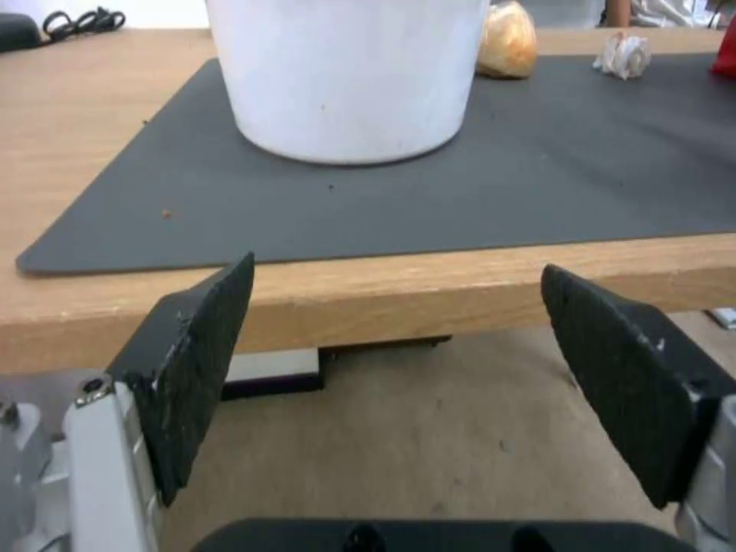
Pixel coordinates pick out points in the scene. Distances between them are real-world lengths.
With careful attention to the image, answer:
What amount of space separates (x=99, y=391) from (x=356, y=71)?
18.4 cm

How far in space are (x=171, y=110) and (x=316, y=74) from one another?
0.617 ft

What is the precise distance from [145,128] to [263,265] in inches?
7.99

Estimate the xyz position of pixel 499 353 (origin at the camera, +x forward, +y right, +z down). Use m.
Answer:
(1.238, 0.438, 0.188)

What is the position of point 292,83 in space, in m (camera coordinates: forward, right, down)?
(0.221, -0.045, -0.087)

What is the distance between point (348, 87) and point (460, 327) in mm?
124

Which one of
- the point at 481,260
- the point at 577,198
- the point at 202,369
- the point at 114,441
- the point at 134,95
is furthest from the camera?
the point at 134,95

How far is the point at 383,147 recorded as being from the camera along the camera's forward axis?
245mm

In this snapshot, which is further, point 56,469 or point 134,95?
point 134,95

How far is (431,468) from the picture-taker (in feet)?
3.16

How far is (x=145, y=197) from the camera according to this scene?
8.64 inches

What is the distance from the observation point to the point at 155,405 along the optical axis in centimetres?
7.6

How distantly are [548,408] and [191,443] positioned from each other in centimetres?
118.7

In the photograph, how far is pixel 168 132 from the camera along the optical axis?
0.968 ft

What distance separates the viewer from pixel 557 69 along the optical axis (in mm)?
482

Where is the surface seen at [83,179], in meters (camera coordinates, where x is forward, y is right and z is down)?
(0.240, -0.185, -0.048)

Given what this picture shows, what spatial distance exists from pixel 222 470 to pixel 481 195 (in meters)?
0.94

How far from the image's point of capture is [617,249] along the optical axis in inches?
7.55

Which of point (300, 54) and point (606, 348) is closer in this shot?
point (606, 348)

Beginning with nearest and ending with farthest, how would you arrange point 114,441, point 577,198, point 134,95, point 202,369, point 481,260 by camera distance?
1. point 114,441
2. point 202,369
3. point 481,260
4. point 577,198
5. point 134,95

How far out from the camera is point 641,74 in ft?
1.52

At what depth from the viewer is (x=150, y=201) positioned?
217 millimetres

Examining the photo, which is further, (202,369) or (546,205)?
(546,205)
